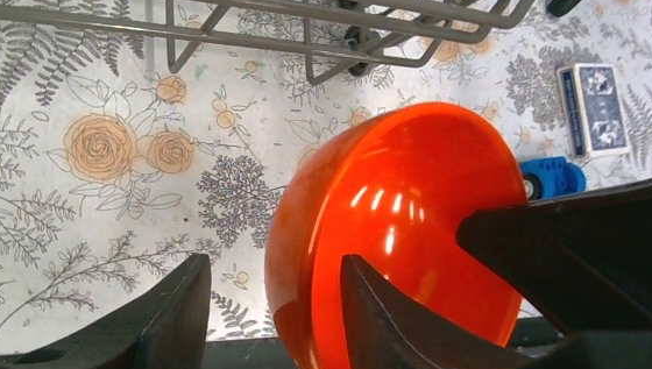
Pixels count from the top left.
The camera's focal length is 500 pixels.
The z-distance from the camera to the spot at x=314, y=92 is 359 mm.
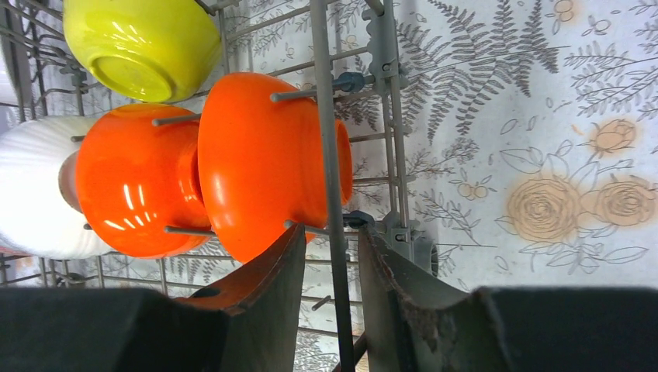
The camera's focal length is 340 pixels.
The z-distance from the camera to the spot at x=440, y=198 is 240 mm.
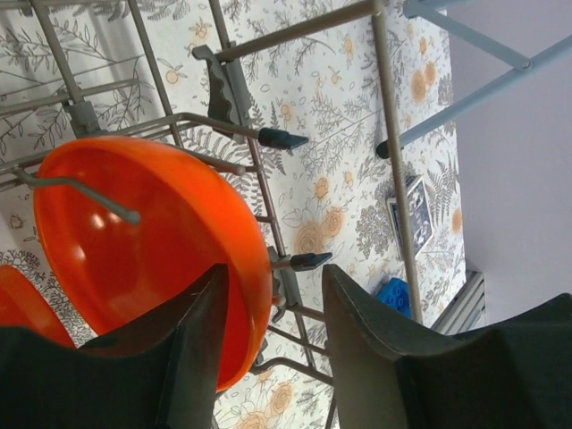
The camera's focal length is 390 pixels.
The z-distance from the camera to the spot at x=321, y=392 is 390 mm.
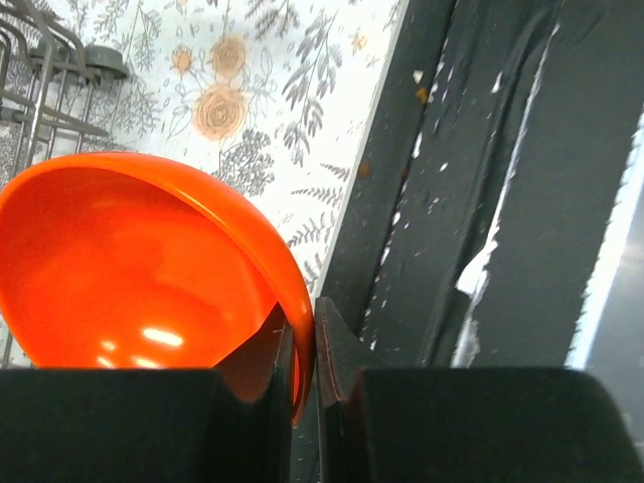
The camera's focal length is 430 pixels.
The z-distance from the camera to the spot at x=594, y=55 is 252 mm.
